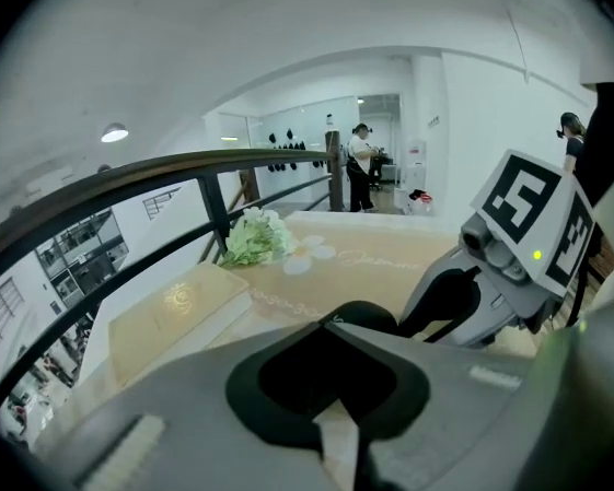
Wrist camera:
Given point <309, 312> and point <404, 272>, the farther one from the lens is point <404, 272>.
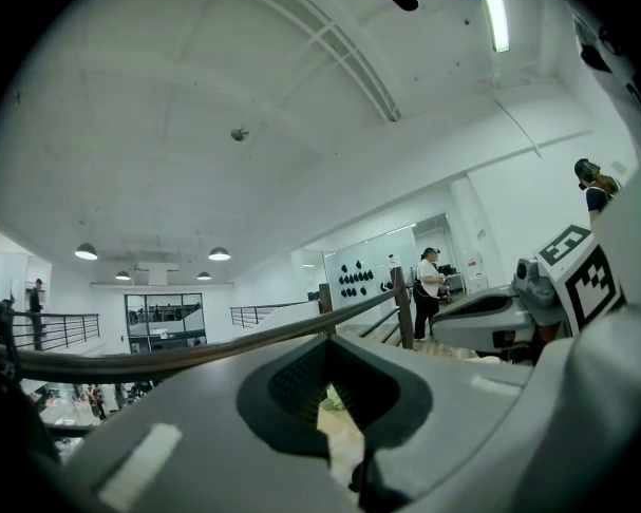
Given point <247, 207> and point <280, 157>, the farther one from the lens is point <247, 207>.
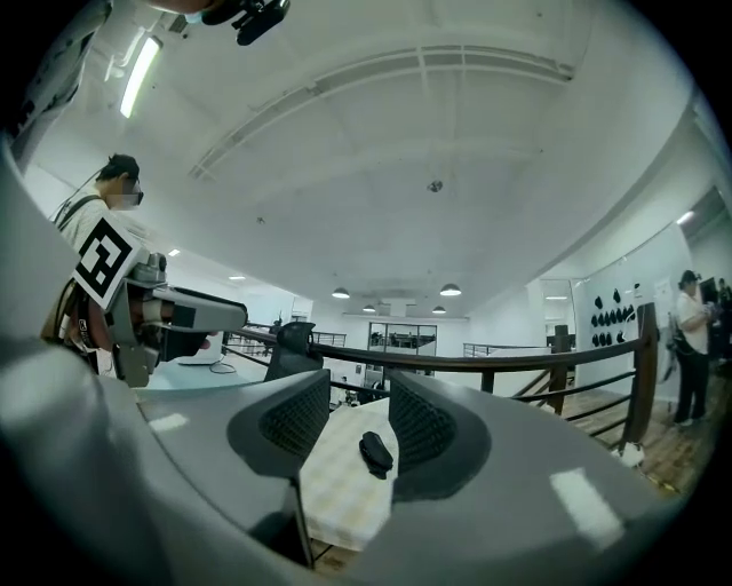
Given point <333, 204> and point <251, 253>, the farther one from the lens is point <251, 253>.
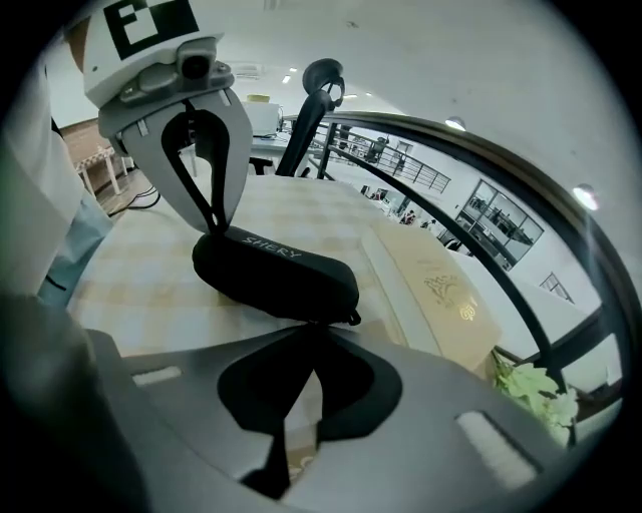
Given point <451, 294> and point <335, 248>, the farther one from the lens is point <335, 248>.
